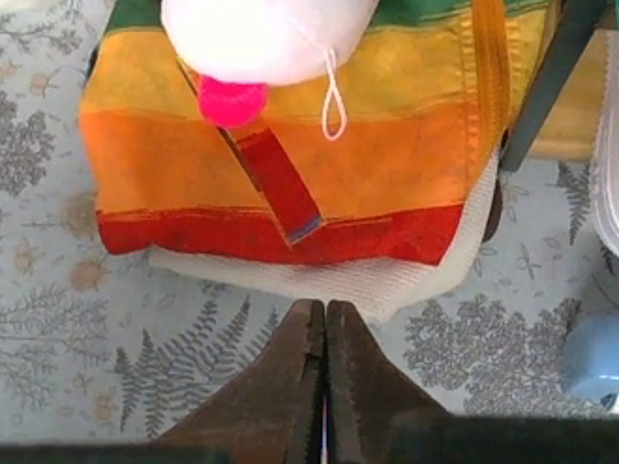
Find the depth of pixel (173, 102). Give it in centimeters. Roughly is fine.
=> 42 centimeters
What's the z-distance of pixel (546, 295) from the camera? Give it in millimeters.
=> 414 millimeters
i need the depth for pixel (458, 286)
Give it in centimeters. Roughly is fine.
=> 42 centimeters
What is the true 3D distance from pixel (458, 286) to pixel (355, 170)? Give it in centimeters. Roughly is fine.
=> 10 centimeters
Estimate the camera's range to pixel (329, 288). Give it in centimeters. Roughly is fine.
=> 38 centimeters
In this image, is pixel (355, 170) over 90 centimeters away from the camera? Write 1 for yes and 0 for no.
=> 0
